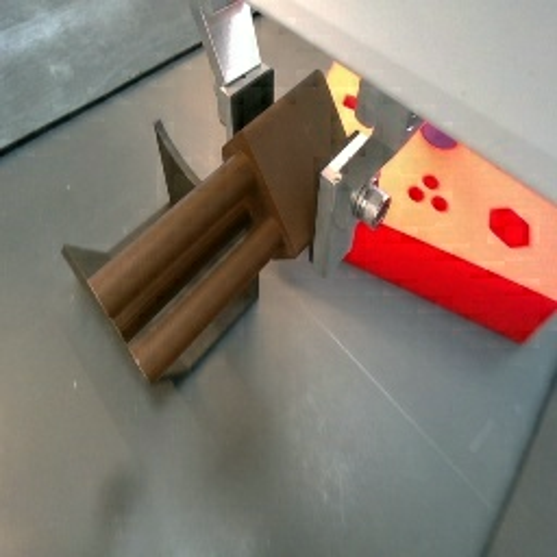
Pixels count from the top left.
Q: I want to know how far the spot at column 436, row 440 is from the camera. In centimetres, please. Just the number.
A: 24.9
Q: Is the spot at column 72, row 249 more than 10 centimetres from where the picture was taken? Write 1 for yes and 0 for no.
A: 1
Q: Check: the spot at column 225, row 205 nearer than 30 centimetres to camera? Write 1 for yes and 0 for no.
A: 1
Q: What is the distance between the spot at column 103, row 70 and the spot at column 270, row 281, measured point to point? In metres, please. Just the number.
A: 0.296
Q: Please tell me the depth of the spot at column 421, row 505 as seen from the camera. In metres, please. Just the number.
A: 0.230
